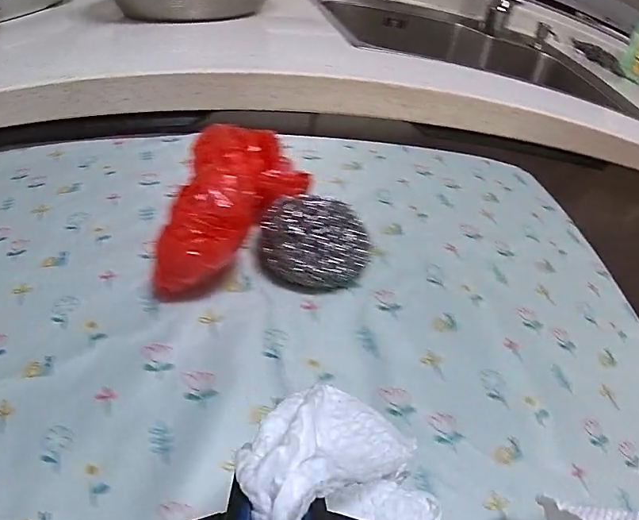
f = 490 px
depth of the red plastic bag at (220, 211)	27.1 cm
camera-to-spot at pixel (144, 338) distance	26.9 cm
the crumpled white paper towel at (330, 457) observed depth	10.6 cm
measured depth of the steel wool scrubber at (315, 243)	30.6 cm
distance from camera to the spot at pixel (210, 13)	55.8 cm
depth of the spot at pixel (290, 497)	9.6 cm
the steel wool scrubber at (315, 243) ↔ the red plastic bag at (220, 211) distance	6.5 cm
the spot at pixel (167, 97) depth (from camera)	42.6 cm
